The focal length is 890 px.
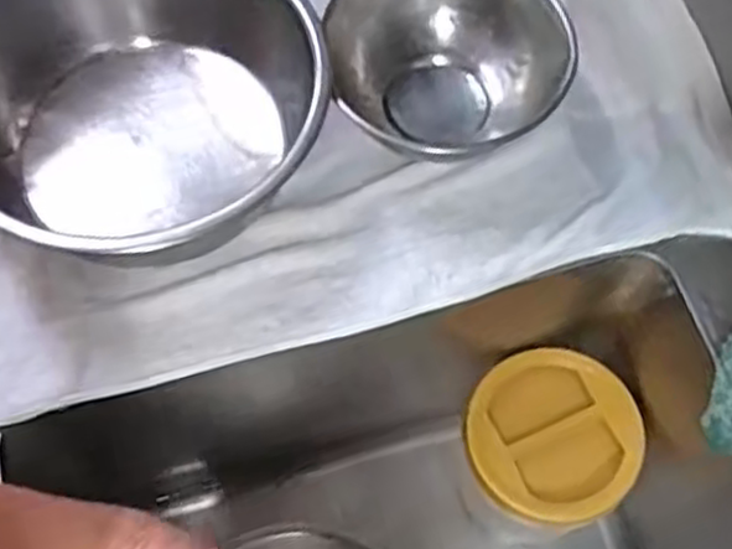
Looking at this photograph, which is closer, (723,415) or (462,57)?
(723,415)

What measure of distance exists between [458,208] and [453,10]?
152 millimetres

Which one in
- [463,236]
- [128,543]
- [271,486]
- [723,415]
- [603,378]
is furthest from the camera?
[271,486]

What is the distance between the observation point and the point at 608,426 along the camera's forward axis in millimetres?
723

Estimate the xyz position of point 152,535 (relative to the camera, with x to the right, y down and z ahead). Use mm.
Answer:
(-112, 138, 469)

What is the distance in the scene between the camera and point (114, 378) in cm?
57.0

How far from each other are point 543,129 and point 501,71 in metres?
0.060

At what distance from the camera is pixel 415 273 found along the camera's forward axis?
1.969 ft

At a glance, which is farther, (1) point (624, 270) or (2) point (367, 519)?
(2) point (367, 519)

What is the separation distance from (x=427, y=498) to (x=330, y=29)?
1.535 feet

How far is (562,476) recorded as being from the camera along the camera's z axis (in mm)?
708

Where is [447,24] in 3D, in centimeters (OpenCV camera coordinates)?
(6.0, -18.5, 65.8)

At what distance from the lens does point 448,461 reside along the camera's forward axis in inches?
33.99

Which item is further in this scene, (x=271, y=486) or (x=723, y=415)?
(x=271, y=486)

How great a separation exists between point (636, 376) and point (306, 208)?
1.030 ft

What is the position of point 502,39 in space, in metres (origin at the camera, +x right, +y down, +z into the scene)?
(0.101, -0.174, 0.657)

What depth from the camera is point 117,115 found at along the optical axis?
26.19 inches

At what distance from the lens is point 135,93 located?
2.160 feet

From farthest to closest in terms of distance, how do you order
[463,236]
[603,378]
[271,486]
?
[271,486]
[603,378]
[463,236]

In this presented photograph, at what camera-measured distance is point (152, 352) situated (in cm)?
57.9

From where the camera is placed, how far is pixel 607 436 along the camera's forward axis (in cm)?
72.1

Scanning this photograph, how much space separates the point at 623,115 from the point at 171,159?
1.093 ft

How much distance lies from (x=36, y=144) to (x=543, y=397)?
0.437 m
